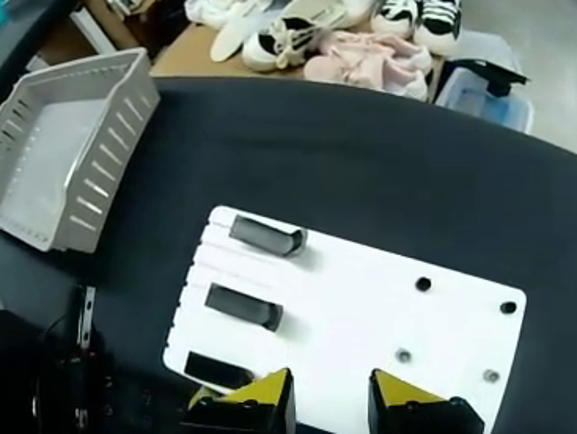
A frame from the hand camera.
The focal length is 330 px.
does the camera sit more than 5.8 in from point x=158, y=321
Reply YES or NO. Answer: YES.
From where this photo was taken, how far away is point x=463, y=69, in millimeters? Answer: It's roughly 953 mm from the lens.
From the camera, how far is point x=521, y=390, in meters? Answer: The camera is 0.208 m from point x=521, y=390.
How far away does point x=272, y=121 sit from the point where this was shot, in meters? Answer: It's roughly 0.346 m from the lens.
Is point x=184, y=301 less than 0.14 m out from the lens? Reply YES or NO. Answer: NO.
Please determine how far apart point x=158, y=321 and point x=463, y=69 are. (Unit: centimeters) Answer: Just about 115.2 cm.
